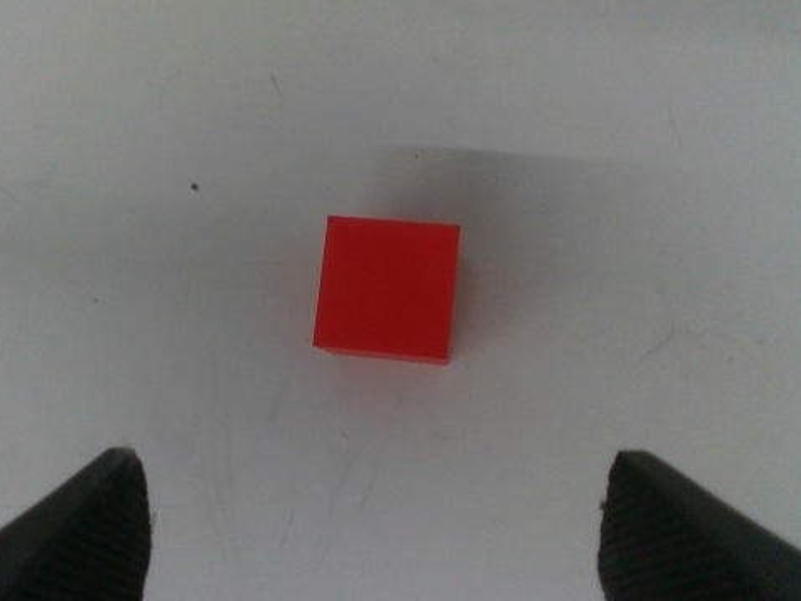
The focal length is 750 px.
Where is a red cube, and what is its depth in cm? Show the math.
Position in the image: (389, 269)
Opposite edges: (380, 356), (392, 221)
Size in the image = sqrt((392 - 380)**2 + (356 - 221)**2) = 136 px
True size ~ 5.0 cm
Distance from the camera = focal length * true size / size in the image = 750 * 5.0 / 136 = 27.6 cm
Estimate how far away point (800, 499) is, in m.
0.30
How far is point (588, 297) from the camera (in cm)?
31.8
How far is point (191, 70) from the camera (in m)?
0.35
